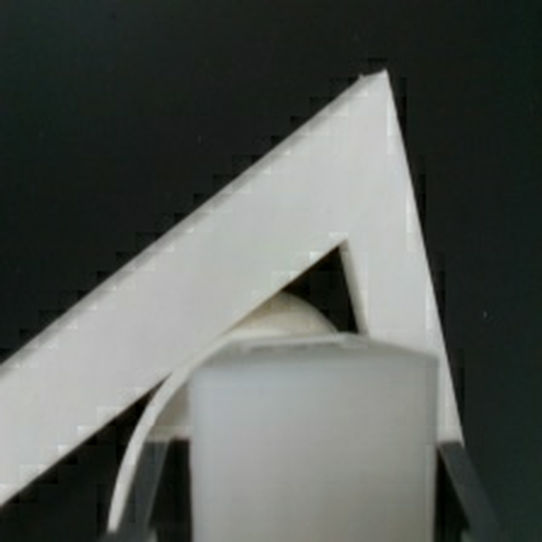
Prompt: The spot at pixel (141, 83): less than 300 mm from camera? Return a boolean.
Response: True

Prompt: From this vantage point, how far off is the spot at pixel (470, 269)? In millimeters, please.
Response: Roughly 145 mm.

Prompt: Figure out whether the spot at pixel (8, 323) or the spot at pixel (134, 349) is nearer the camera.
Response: The spot at pixel (134, 349).

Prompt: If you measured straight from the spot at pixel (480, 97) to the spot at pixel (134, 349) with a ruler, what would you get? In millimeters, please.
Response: Looks like 127 mm.

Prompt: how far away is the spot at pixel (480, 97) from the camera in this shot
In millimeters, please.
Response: About 137 mm.

